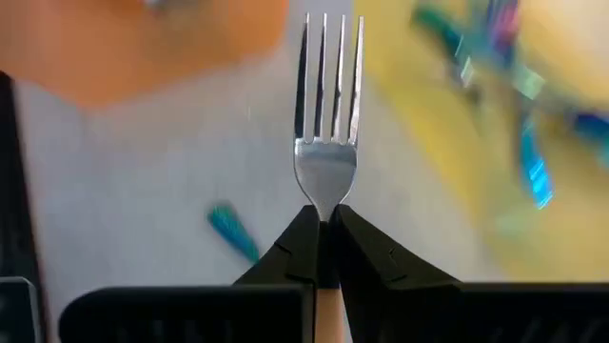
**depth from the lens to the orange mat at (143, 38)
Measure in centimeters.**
about 23.8 centimeters

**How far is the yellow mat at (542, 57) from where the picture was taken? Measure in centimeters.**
about 23.6 centimeters

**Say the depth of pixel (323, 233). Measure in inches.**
about 3.4 inches

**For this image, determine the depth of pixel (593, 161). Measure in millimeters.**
about 209 millimeters

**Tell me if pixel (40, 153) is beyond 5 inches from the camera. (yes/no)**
yes

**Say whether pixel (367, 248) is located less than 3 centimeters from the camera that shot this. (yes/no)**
no

